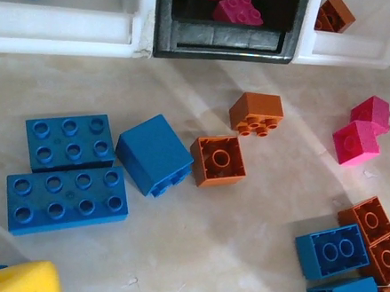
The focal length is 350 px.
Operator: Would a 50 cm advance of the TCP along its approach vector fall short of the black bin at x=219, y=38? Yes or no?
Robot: No.
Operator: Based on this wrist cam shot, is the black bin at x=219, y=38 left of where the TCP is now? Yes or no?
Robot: Yes.
